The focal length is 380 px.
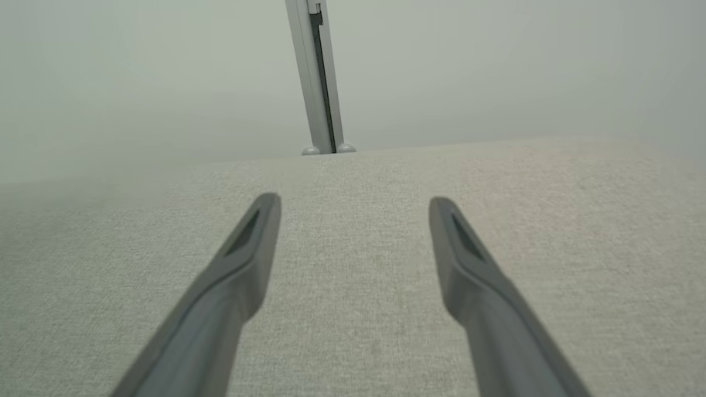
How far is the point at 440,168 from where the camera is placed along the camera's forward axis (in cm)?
38.1

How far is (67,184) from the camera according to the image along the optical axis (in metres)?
0.470

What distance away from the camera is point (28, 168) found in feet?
2.744

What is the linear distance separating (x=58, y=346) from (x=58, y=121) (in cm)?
71.9

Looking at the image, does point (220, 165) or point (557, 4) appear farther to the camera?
point (557, 4)

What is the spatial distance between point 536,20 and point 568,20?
5.1 cm

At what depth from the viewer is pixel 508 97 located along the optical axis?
658 mm

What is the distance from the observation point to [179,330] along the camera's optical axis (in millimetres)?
67

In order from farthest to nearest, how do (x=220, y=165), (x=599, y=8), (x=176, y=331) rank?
(x=599, y=8)
(x=220, y=165)
(x=176, y=331)

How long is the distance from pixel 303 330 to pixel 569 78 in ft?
2.069

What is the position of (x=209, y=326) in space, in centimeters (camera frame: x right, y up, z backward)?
(-2.6, -2.3, -6.9)

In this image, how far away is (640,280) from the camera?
23.3 centimetres

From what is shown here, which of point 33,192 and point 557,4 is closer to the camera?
point 33,192

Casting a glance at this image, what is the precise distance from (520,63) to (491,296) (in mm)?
654

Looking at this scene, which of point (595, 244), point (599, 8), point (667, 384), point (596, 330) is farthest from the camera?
point (599, 8)

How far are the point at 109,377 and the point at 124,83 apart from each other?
2.156ft

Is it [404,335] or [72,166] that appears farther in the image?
[72,166]

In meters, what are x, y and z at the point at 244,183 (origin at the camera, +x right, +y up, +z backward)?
(-0.113, 0.017, -0.398)

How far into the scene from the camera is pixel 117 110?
0.742 metres

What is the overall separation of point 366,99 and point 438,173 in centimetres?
35.9

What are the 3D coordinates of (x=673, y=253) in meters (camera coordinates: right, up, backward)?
(0.217, -0.037, -0.250)

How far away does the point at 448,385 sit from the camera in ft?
0.631

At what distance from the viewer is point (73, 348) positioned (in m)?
0.234
